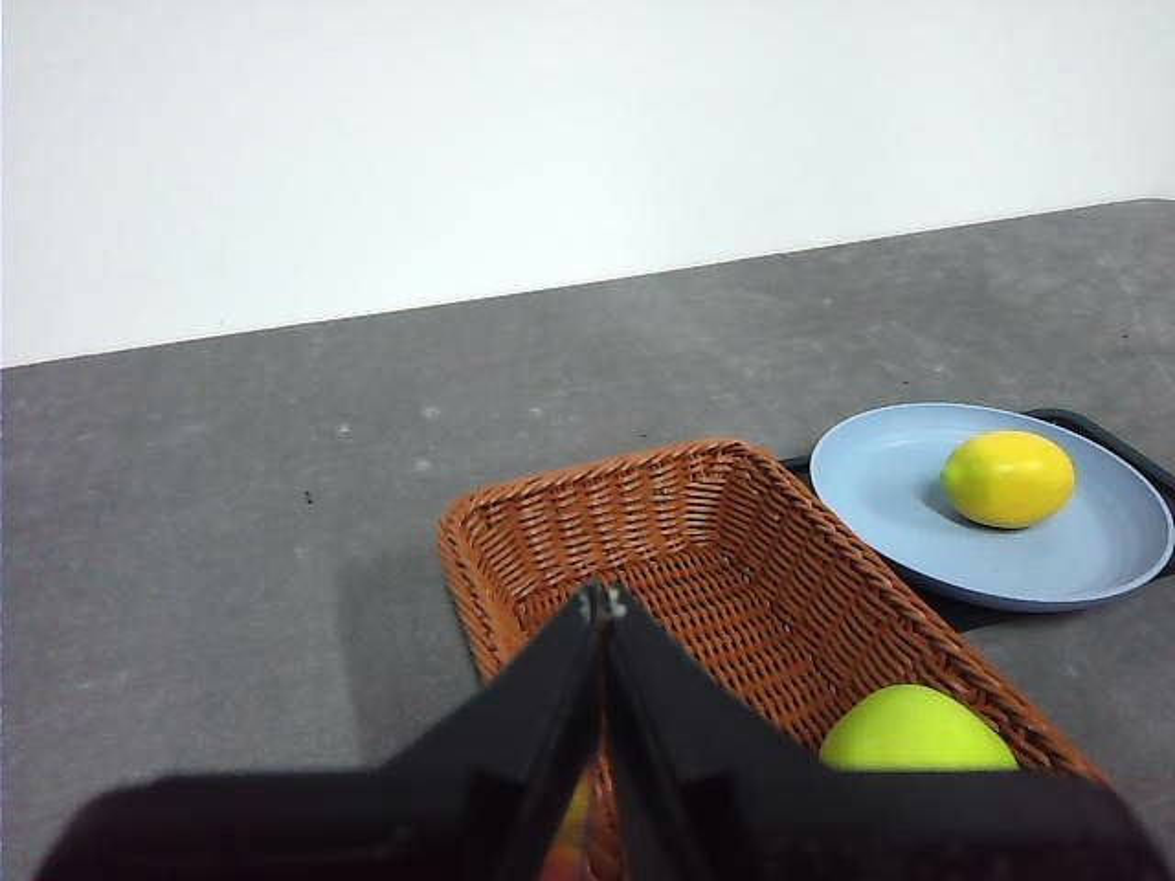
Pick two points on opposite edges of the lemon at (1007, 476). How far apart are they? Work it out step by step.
True span ≈ 5.7 cm
Edges: (1007, 432), (1007, 529)
Apparent span = 529 − 432 = 97 px
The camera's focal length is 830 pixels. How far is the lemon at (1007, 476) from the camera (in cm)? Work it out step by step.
Depth = focal length × true span / apparent span = 830 × 5.7 / 97 = 48.8 cm
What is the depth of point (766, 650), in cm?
42.6
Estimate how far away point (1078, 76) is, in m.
0.919
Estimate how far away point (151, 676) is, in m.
0.430
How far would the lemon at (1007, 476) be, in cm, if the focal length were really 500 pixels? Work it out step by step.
Depth = focal length × true span / apparent span = 500 × 5.7 / 97 = 29.4 cm
